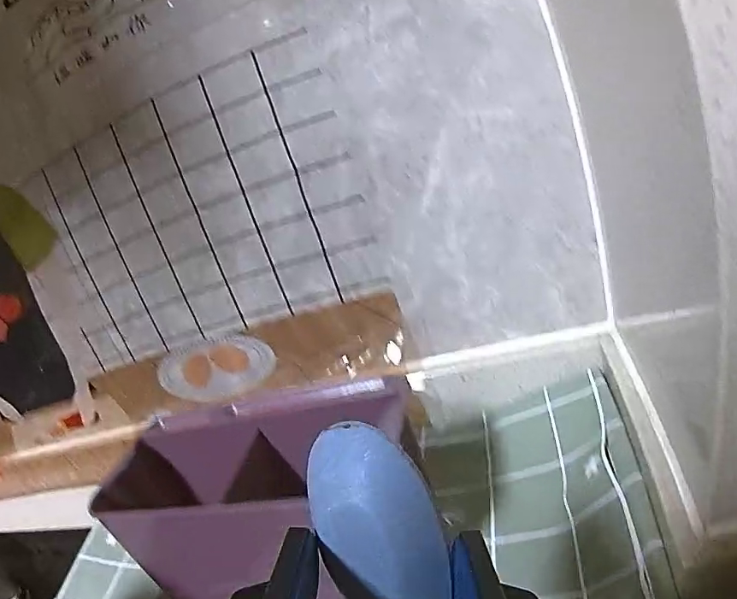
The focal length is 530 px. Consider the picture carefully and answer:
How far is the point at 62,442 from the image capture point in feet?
1.611

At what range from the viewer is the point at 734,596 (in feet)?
0.551

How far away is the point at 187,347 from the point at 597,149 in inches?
13.27

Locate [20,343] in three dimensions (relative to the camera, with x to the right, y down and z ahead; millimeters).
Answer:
(-350, 27, 447)

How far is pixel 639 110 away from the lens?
181mm

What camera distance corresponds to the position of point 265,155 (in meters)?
0.344

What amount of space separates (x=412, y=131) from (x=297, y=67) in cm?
8.5

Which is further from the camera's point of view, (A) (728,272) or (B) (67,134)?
(B) (67,134)

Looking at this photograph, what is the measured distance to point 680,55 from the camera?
0.123 meters

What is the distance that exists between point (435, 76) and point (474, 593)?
297mm

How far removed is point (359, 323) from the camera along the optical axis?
384 millimetres

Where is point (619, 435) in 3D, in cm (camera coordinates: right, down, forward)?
(15.0, 7.6, 28.1)

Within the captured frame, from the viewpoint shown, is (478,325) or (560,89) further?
(478,325)

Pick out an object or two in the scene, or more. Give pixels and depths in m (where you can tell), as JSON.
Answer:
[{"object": "green gridded worktop", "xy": [557, 478], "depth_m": 0.295}, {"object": "blue spoon", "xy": [381, 538], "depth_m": 0.106}, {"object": "purple divided holder", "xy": [250, 502]}]

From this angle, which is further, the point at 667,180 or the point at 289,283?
the point at 289,283

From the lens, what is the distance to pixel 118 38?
1.047ft

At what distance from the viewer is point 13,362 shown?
46.0 centimetres

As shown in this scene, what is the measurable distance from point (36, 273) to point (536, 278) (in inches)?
16.47
